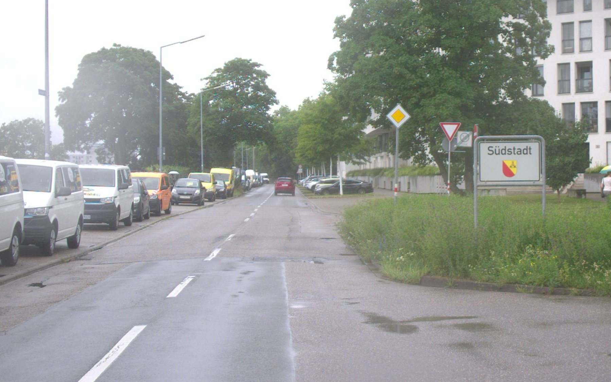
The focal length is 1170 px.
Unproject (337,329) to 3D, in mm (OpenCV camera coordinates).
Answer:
(308, 1344, 11439)

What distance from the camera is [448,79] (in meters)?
54.5

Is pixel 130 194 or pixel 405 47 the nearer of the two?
pixel 130 194

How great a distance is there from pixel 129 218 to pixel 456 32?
25878mm

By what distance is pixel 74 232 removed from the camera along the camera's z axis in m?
25.2

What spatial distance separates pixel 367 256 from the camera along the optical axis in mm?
22734

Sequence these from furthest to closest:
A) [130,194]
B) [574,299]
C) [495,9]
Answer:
[495,9] → [130,194] → [574,299]

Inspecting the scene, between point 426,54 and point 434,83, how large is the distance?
1.60 metres

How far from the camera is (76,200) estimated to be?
82.7ft

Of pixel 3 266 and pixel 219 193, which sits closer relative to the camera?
pixel 3 266

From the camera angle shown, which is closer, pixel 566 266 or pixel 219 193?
pixel 566 266

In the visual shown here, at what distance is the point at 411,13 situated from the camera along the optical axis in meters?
55.9

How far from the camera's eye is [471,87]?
54.1m

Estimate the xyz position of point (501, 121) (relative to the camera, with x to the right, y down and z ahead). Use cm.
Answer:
(946, -335, 5642)

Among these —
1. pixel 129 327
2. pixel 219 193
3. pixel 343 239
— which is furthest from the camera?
pixel 219 193

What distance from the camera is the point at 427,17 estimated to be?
54.6 meters

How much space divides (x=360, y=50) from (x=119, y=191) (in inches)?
956

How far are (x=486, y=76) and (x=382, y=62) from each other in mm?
5430

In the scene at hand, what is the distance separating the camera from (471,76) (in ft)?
184

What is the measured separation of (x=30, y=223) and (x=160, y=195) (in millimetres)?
25209

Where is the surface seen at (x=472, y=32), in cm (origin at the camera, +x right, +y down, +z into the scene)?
(791, -749, 5537)

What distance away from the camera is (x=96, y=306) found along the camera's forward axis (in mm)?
14032

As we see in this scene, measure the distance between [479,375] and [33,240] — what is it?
46.6 ft
